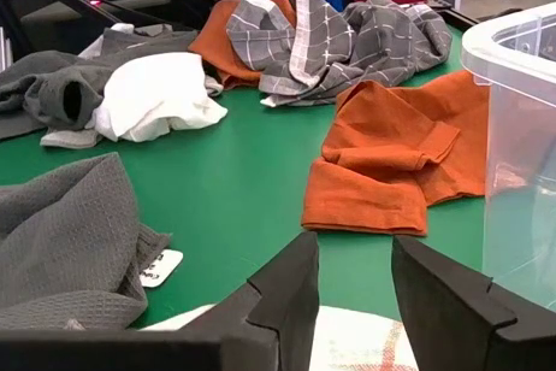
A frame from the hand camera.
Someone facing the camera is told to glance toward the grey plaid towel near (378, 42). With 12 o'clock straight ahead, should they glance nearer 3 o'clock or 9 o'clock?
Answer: 9 o'clock
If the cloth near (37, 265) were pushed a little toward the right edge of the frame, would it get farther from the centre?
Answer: no
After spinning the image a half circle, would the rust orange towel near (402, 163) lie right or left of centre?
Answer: left
